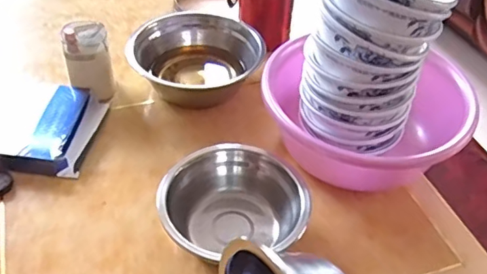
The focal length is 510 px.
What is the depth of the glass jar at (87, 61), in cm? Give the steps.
Opposite edges: (87, 21), (99, 101)
True size ≈ 9.9 cm
Apparent size = sqrt((99 - 87)^2 + (101 - 21)^2) = 81 px
Distance from the camera = focal length * true size / apparent size = 510 * 9.9 / 81 = 62.3 cm
